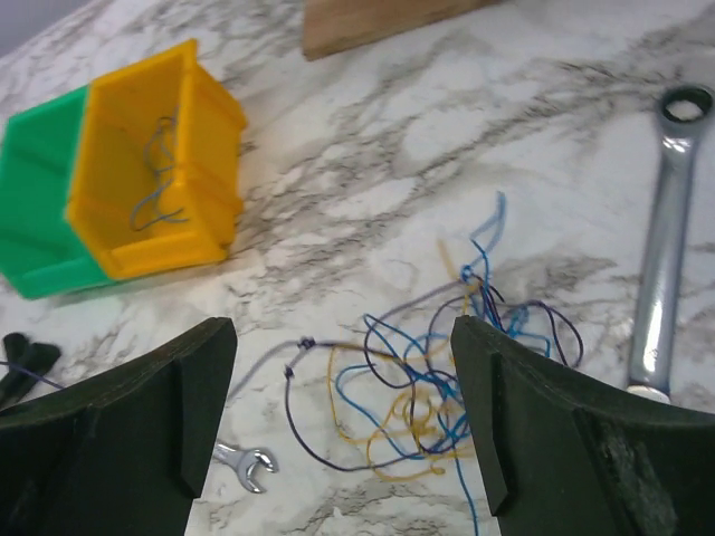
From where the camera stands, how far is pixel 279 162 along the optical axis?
39.0 centimetres

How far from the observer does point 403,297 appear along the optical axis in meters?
0.31

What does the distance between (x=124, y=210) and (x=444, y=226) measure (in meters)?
0.29

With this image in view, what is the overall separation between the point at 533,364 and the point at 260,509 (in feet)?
0.91

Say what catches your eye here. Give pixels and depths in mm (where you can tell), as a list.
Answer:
- larger wrench (668, 233): 252 mm
- cables (435, 376)

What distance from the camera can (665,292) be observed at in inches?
9.61

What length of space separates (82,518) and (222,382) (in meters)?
0.07

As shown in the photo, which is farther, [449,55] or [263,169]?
[263,169]

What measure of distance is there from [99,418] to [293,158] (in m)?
0.34

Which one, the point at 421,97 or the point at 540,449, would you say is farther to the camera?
the point at 421,97

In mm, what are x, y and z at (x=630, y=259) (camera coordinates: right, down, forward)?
(162, -6, 261)

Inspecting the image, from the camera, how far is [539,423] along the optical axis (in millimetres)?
79

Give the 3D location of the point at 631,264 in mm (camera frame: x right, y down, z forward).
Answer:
(162, -4, 260)

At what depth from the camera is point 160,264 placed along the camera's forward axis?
36.7 cm

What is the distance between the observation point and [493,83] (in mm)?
330

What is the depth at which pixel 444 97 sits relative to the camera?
0.34 m

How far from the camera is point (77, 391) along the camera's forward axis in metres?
0.09
